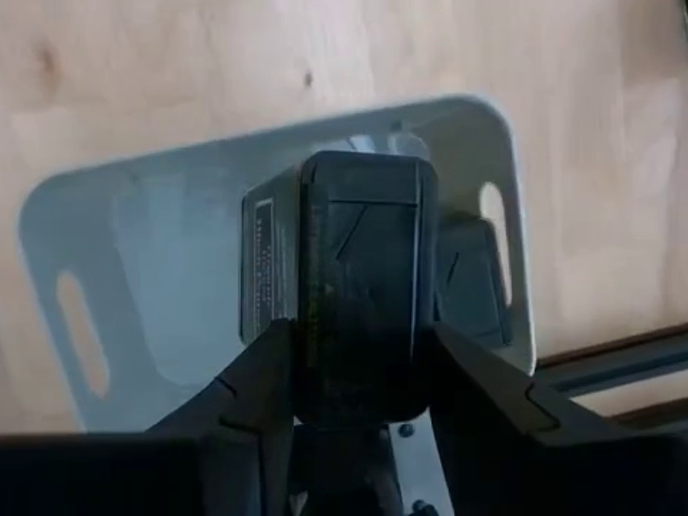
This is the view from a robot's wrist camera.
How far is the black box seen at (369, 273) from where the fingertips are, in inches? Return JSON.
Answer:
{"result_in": 0.8}
